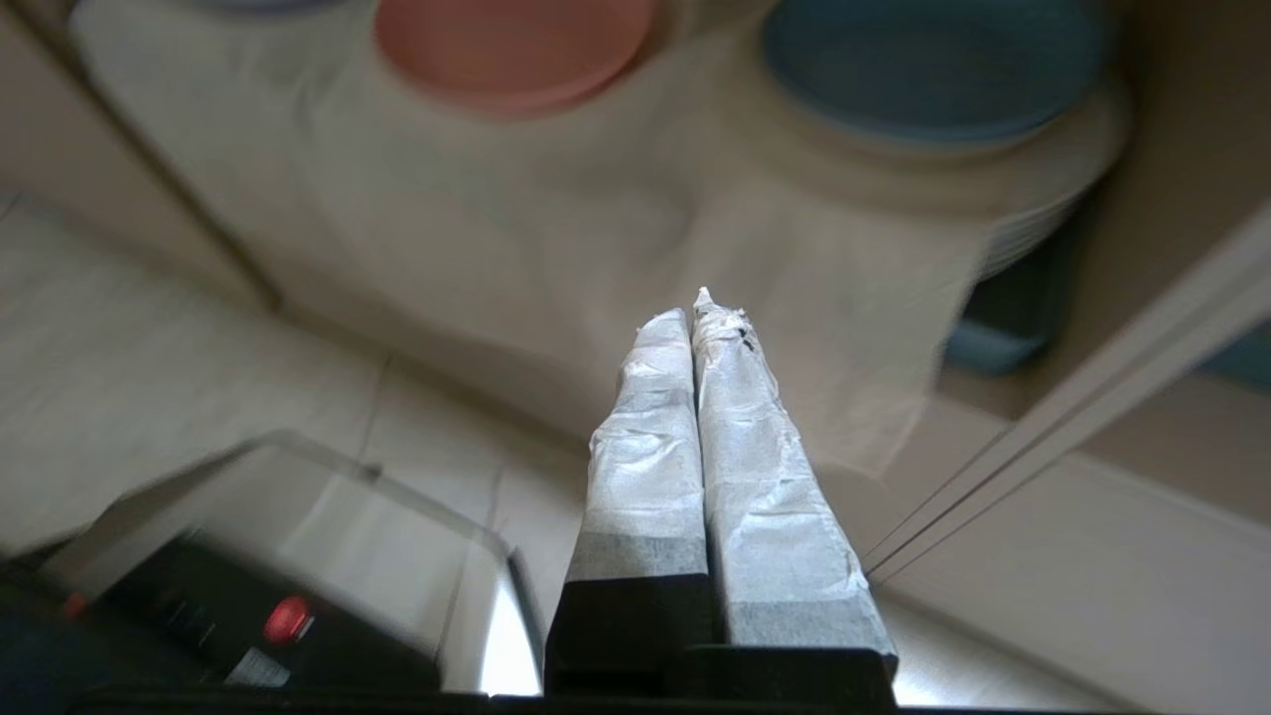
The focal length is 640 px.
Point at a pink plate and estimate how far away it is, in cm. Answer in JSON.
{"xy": [509, 56], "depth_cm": 45.0}
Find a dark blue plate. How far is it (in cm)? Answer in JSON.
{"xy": [928, 71], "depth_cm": 40.7}
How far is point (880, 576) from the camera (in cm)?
68.6
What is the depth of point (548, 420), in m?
0.783
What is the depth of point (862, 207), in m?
0.348
